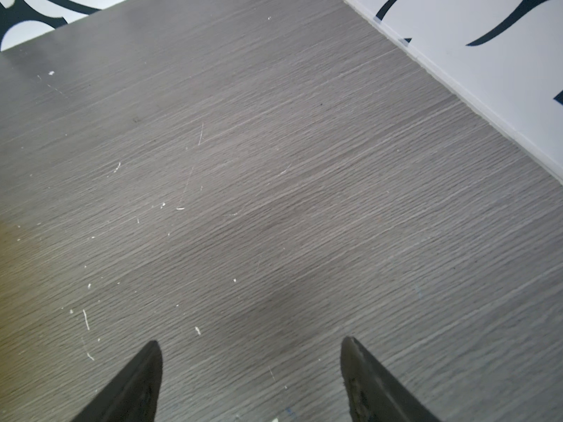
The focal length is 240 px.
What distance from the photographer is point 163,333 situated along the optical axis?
169mm

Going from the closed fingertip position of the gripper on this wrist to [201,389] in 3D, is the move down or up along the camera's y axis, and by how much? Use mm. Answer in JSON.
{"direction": "down", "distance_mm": 63}

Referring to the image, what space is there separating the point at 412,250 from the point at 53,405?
0.28m

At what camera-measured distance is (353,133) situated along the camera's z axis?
0.23 metres

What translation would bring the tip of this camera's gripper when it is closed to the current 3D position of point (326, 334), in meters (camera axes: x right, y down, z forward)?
(0.041, 0.029, 0.072)

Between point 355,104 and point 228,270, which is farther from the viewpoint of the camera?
point 355,104

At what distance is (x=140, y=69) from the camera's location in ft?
0.94

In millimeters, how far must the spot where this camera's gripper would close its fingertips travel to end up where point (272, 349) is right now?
80

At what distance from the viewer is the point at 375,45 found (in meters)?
0.28

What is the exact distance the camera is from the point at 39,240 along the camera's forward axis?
201 millimetres

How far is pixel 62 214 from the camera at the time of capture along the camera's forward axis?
8.30 inches

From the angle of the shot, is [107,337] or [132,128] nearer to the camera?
[107,337]

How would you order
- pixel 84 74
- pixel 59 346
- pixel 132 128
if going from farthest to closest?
pixel 84 74
pixel 132 128
pixel 59 346

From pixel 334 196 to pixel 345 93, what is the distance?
11.5 centimetres

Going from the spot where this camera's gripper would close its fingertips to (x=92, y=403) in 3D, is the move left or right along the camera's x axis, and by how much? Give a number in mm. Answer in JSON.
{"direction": "left", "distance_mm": 40}

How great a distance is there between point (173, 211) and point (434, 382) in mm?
221

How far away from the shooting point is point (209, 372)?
0.522ft

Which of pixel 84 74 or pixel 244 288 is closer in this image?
pixel 244 288

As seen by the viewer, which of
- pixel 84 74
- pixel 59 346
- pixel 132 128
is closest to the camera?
pixel 59 346

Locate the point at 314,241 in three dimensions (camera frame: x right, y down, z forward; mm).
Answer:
(24, 23, 191)

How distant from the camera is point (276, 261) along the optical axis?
0.19 meters

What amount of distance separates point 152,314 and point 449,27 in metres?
0.41

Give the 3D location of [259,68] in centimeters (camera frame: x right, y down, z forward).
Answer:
(-2.8, -15.6, 27.4)

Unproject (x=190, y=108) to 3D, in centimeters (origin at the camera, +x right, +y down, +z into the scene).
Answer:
(-10.3, -10.7, 25.4)

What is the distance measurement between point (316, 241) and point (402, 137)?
0.12 metres

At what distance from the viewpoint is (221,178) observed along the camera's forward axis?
8.53 inches

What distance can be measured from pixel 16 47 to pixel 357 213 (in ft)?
1.88
